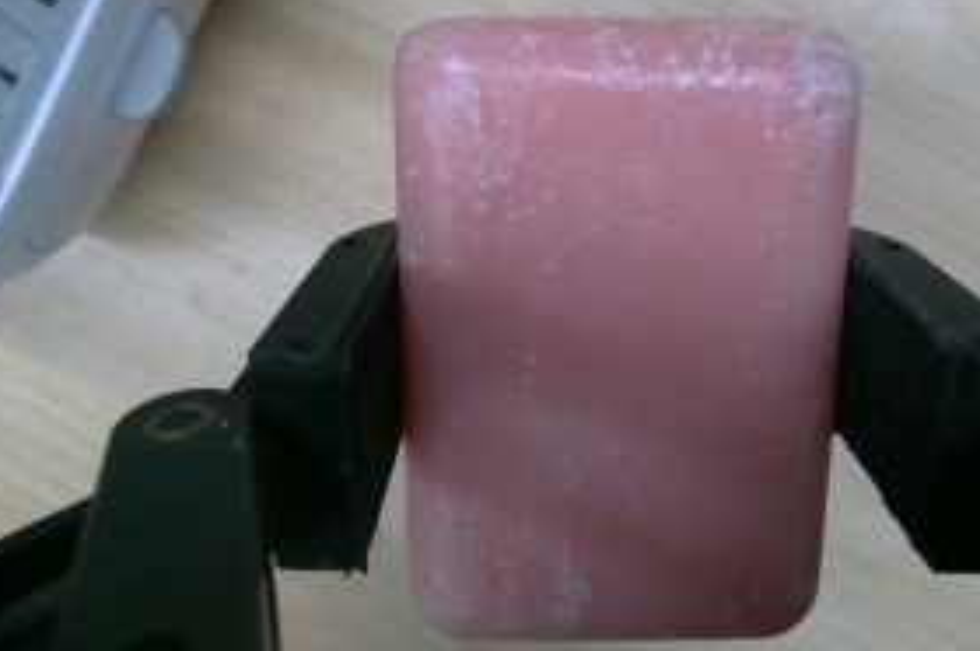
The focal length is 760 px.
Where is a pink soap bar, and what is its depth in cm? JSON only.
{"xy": [628, 148], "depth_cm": 7.7}
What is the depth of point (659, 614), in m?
0.085
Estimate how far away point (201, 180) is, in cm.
17.8
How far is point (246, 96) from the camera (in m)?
0.175
